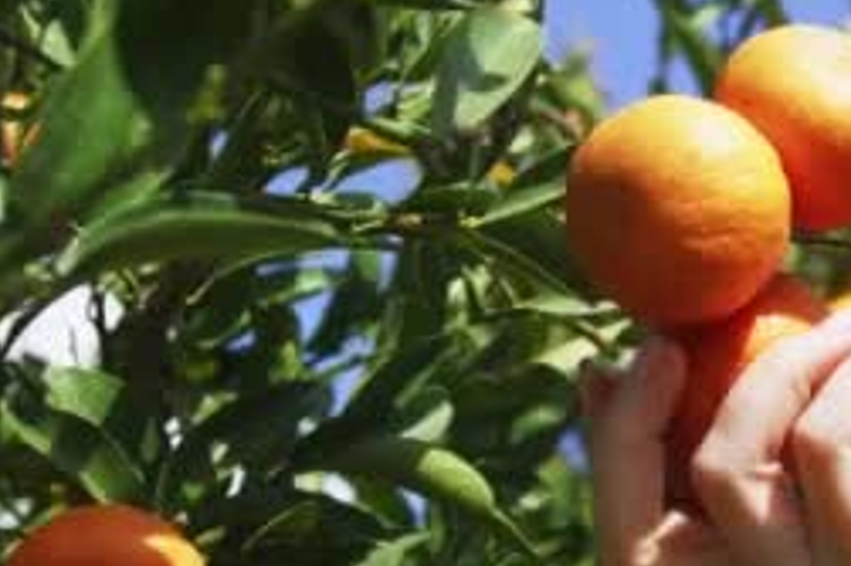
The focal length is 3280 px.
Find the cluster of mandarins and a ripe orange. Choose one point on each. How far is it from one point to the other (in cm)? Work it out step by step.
Cluster of mandarins: at (832, 174), depth: about 87.7 cm
Ripe orange: at (676, 211), depth: about 83.2 cm
Gap in the image plane: about 4.1 cm
Depth gap = 87.7 - 83.2 = 4.5 cm
Straight-line distance = sqrt(gap in the image plane^2 + depth gap^2) = sqrt(4.1^2 + 4.5^2) = 6.1 cm
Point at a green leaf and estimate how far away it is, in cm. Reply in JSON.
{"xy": [198, 235], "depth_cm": 75.5}
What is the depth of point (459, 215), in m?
0.907
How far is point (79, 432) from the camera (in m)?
0.981
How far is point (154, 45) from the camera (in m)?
0.752
